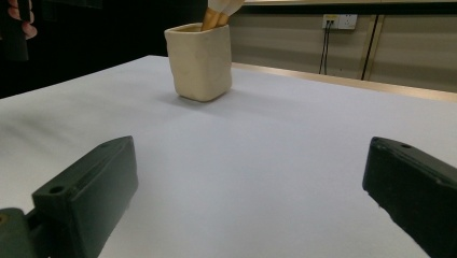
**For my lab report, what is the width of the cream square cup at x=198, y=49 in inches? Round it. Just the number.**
4

